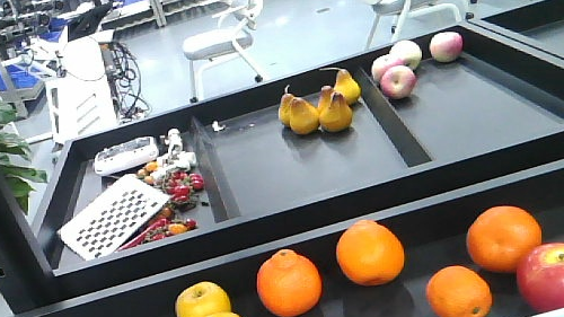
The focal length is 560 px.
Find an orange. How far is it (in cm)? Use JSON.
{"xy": [503, 234], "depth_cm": 73.8}
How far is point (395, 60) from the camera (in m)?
1.42
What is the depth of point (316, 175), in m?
1.16
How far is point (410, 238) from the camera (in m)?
0.87
